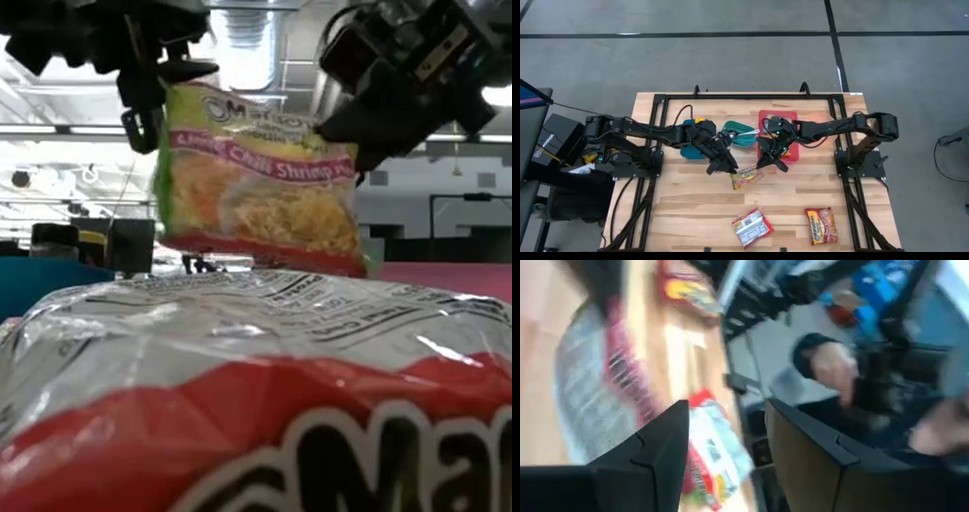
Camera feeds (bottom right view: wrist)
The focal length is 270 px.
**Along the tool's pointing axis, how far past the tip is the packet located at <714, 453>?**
around 18.0 cm

